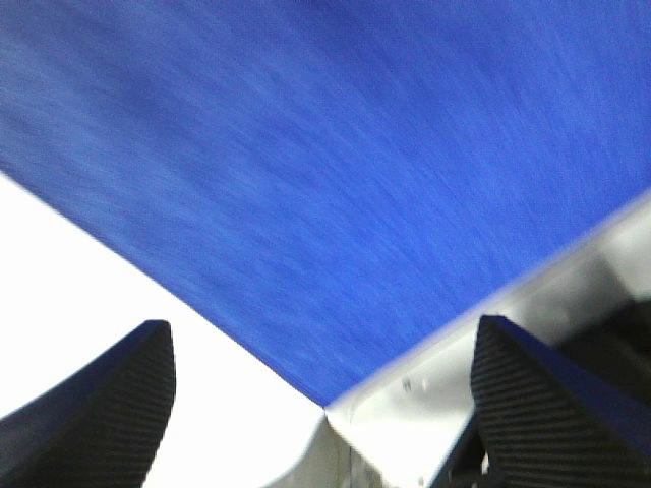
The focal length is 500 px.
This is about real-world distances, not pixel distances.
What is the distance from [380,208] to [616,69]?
0.105 meters

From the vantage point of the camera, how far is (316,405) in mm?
262

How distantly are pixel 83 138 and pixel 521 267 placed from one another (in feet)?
0.634

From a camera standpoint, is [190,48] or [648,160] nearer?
[190,48]

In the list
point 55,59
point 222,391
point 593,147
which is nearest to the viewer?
point 55,59

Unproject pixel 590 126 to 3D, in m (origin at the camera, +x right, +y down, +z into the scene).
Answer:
(0.108, -0.039, 0.205)

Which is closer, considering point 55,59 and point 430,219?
point 55,59

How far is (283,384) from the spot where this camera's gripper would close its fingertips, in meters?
0.145

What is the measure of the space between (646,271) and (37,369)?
18.61 inches

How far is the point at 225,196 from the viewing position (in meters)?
0.206

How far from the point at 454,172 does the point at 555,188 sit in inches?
1.81

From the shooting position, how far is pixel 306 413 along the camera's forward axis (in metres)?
0.267

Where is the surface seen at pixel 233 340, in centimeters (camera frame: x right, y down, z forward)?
(-4.3, 5.6, 23.9)

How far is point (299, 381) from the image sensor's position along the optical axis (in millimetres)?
253

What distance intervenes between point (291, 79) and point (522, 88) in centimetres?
8.9

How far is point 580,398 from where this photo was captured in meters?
0.082

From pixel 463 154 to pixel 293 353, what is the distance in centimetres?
12.3

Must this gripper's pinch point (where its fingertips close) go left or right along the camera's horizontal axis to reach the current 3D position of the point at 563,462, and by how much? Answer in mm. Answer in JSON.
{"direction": "right", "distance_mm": 39}

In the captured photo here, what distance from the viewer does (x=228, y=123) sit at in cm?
19.1

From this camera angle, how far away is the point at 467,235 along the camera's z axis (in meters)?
0.223

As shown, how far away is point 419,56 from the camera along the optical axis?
186mm

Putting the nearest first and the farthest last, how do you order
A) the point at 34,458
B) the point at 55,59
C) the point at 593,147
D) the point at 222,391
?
the point at 34,458
the point at 55,59
the point at 593,147
the point at 222,391

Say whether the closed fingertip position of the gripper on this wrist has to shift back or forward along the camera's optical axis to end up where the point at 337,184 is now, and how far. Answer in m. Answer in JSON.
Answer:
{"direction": "forward", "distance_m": 0.087}

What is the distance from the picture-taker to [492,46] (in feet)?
0.612

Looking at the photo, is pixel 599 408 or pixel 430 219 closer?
pixel 599 408

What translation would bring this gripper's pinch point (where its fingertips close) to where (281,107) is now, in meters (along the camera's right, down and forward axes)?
(-0.016, -0.075, 0.069)

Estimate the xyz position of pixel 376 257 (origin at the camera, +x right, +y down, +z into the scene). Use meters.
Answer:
(0.024, 0.016, 0.225)
